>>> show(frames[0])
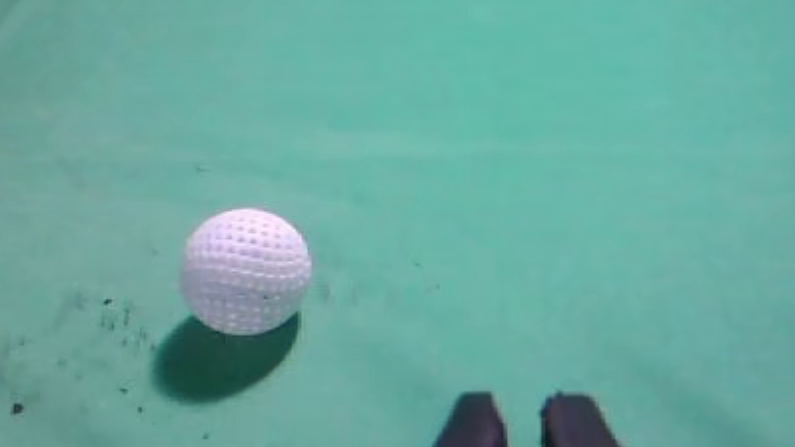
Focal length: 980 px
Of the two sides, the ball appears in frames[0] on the left.
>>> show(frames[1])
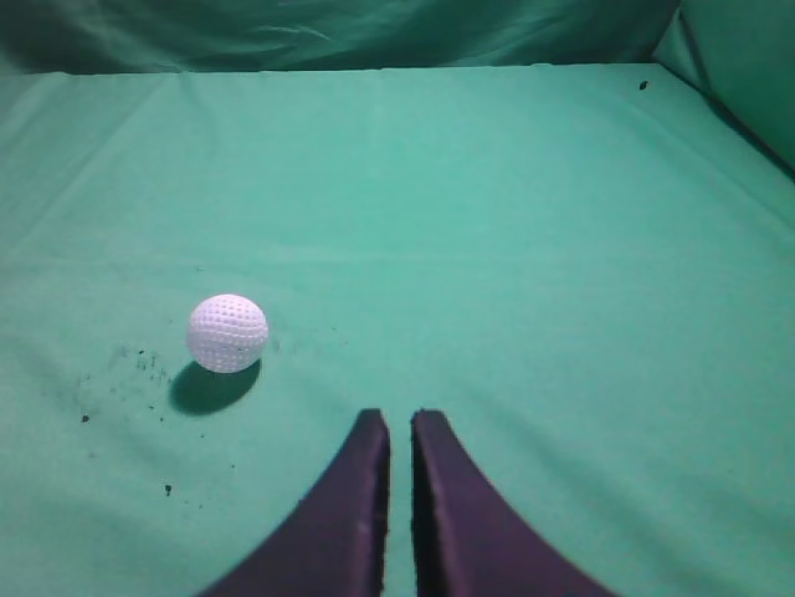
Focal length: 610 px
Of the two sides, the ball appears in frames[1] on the left.
